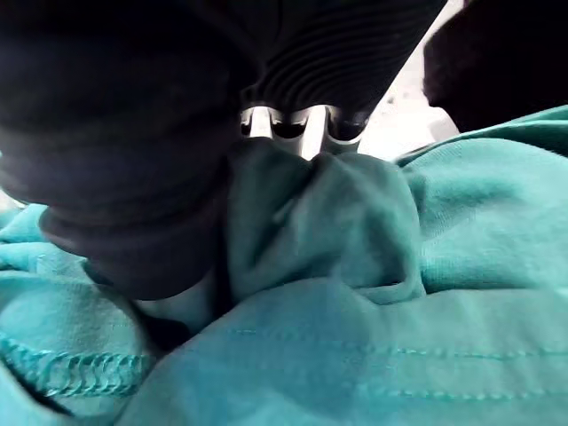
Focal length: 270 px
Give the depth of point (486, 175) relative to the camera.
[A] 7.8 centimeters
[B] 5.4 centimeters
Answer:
A
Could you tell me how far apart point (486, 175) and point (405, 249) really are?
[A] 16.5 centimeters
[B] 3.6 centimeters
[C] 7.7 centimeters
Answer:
B
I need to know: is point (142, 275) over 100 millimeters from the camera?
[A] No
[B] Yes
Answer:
A
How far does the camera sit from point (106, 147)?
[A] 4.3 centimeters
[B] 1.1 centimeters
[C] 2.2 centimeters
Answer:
A
